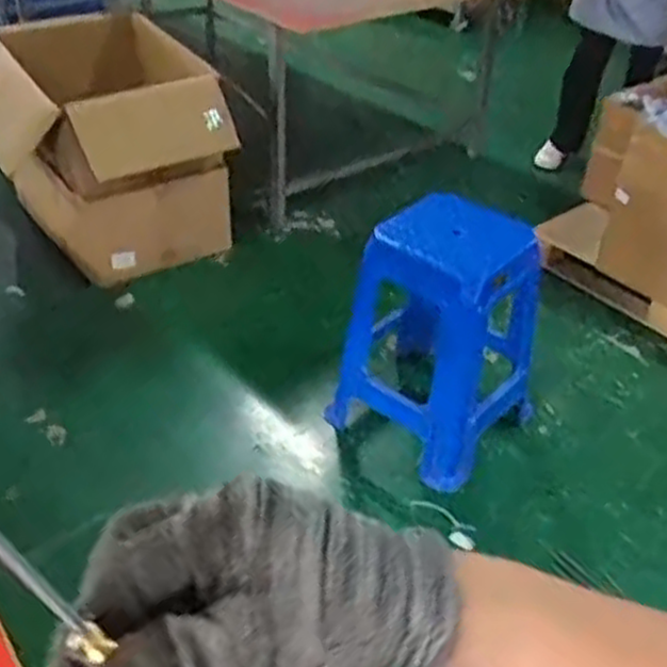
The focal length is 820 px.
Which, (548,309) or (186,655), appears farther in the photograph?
(548,309)

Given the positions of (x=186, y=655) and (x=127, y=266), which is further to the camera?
(x=127, y=266)

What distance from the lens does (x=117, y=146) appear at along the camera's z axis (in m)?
2.167

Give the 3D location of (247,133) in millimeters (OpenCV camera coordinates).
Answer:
(-264, -615, 2528)

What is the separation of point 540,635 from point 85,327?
2360mm

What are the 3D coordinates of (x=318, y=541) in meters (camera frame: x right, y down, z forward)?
(-0.005, 0.066, 0.263)

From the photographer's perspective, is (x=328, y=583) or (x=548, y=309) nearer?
(x=328, y=583)

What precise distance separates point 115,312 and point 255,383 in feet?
1.535

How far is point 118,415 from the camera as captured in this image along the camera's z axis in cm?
196.3

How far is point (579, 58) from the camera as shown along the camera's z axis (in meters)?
2.522

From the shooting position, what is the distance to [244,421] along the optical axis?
1.981 metres

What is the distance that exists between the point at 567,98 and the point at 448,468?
56.48 inches

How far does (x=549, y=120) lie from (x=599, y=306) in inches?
29.00

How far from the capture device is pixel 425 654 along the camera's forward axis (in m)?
0.264

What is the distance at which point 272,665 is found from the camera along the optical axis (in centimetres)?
25.0

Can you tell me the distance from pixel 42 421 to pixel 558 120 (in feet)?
6.161

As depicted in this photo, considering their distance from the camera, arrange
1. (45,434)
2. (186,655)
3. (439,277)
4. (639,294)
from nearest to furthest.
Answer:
(186,655) → (439,277) → (45,434) → (639,294)

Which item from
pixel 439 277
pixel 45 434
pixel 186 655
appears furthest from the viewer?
pixel 45 434

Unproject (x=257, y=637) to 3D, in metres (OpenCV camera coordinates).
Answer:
(-0.023, 0.091, 0.249)

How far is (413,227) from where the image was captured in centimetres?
171.4

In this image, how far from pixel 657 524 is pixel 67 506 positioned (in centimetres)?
134.5

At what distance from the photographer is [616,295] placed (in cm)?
233.2

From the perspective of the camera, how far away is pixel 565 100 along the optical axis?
2665mm
